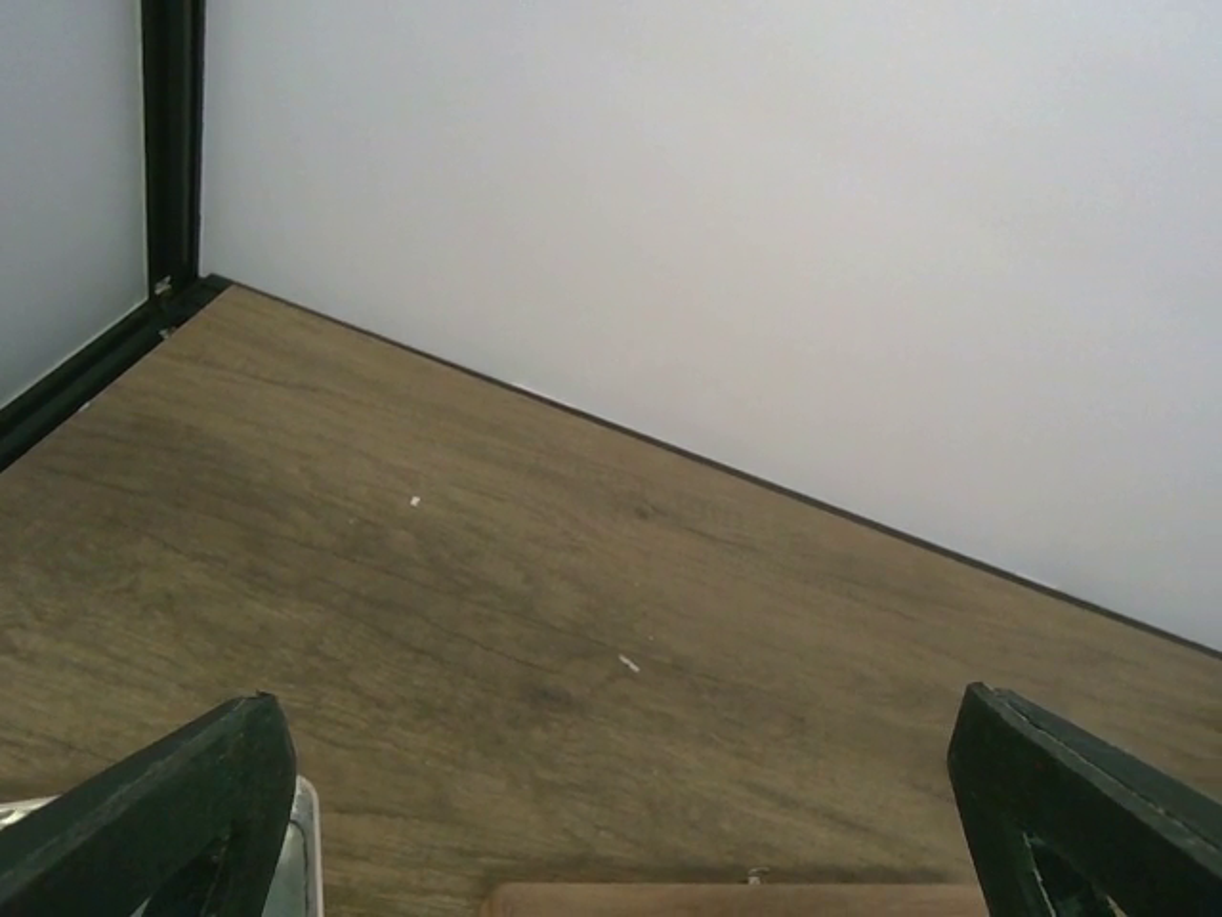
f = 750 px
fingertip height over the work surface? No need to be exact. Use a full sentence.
The tool tip's height over the work surface is 30 centimetres.

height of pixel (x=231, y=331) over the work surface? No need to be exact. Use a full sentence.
Pixel (x=231, y=331) is 0 centimetres above the work surface.

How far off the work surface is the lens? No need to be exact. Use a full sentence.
The lens's height over the work surface is 38 centimetres.

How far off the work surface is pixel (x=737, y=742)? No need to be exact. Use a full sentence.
Relative to the work surface, the height of pixel (x=737, y=742) is 0 centimetres.

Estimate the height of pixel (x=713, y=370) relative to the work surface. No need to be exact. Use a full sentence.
Pixel (x=713, y=370) is 7 centimetres above the work surface.

